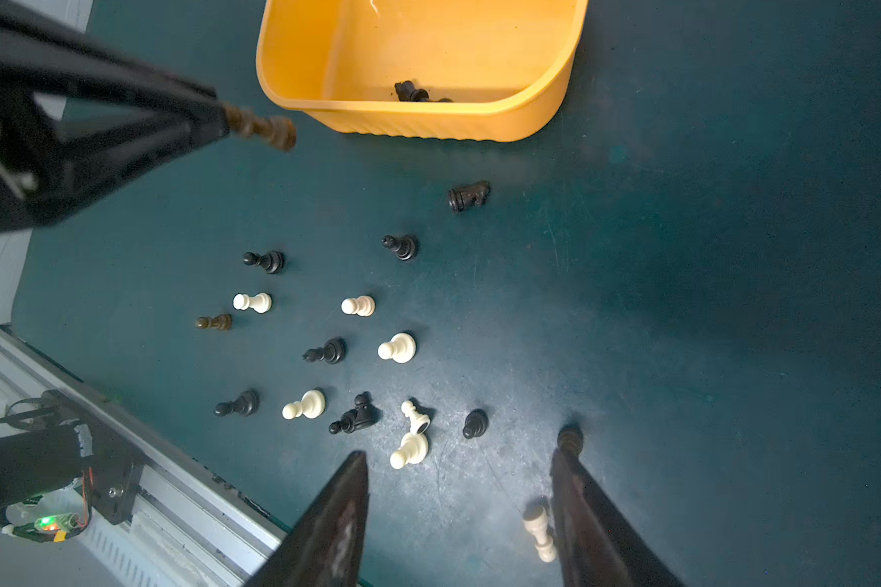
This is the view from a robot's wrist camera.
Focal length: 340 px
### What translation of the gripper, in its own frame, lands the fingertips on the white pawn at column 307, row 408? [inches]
left 4.7, down 5.1 and forward 5.8

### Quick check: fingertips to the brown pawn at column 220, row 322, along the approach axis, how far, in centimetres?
21.7

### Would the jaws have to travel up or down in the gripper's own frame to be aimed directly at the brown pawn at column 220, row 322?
down

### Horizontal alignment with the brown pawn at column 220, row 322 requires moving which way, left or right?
left

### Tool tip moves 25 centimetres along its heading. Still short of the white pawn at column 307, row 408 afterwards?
Nope.

